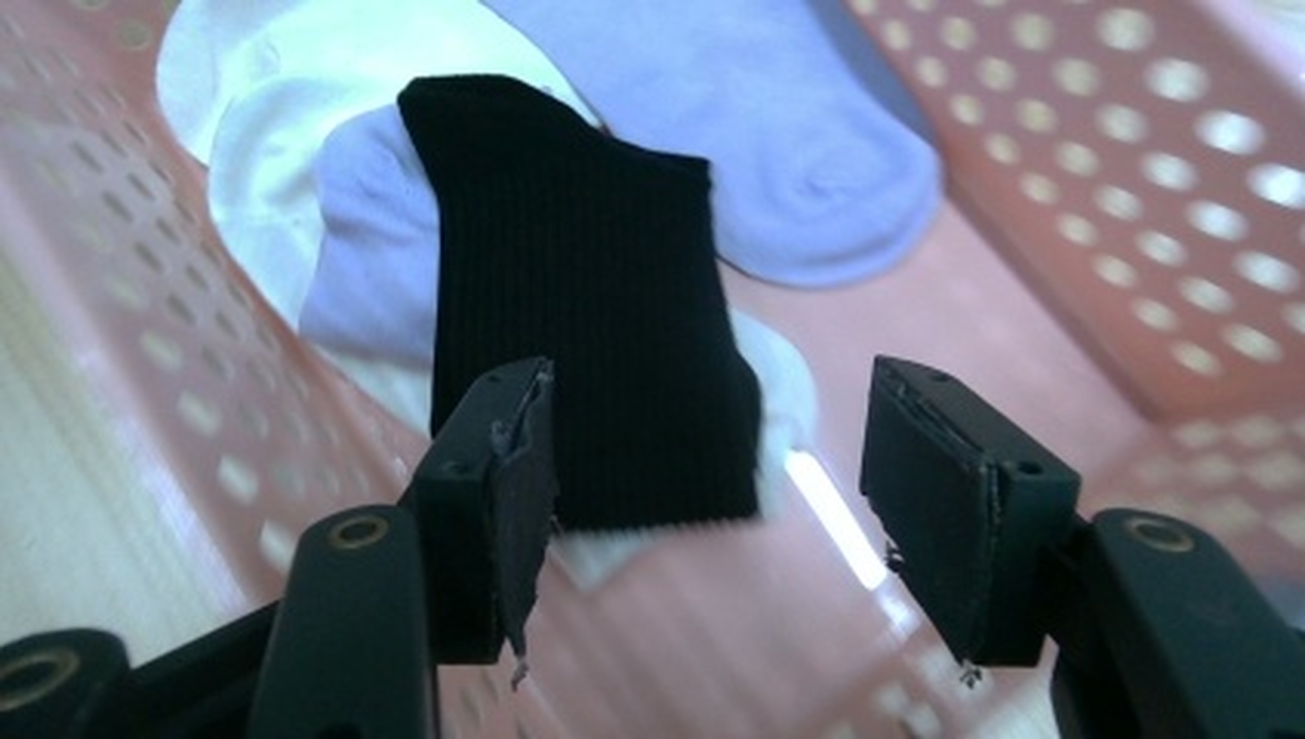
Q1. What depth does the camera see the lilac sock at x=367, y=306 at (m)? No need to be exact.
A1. approx. 0.18 m

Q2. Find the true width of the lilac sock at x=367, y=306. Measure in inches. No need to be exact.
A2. approx. 1 in

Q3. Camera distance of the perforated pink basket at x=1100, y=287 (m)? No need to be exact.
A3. approx. 0.18 m

